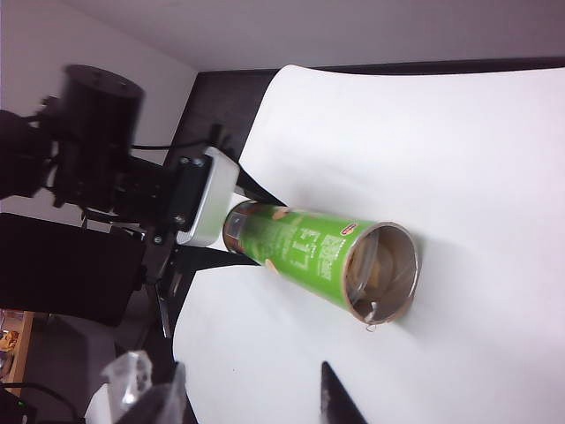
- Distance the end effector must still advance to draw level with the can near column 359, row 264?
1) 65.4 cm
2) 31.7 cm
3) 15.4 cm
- 3
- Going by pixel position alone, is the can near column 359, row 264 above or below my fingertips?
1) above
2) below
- 1
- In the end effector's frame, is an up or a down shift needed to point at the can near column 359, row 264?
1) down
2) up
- 1
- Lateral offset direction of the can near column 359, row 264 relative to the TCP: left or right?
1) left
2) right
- 2
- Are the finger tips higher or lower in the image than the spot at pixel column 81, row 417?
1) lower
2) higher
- 2
